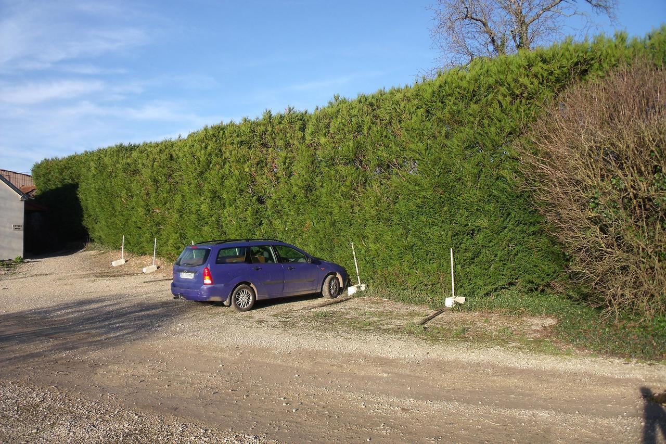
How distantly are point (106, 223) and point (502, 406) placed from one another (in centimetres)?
2262

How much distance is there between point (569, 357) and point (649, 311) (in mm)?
1314

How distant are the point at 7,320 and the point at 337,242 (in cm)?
763

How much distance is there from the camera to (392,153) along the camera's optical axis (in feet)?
39.6

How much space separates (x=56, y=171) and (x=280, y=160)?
20.3 m

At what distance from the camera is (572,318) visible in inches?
346

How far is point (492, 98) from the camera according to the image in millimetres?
10445

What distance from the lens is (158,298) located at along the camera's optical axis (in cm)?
1380

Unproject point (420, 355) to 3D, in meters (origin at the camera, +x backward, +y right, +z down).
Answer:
(-7.84, 1.30, 2.00)

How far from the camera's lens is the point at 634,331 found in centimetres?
757

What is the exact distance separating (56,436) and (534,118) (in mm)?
8974

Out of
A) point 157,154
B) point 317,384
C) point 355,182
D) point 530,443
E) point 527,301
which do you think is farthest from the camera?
point 157,154

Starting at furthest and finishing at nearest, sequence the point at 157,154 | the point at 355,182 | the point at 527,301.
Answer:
the point at 157,154
the point at 355,182
the point at 527,301

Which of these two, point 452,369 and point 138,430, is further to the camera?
point 452,369

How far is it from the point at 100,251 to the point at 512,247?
21.4 m

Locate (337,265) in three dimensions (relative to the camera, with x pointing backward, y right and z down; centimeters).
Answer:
(-1353, 11, 111)

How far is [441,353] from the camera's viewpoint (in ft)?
26.0

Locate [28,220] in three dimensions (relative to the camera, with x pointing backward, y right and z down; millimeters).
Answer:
(-29188, -16962, -87)

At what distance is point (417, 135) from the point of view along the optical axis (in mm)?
11523

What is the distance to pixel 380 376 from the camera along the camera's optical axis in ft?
22.6

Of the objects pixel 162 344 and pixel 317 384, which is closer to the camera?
pixel 317 384

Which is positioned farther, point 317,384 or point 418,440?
point 317,384

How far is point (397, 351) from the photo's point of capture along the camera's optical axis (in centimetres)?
810
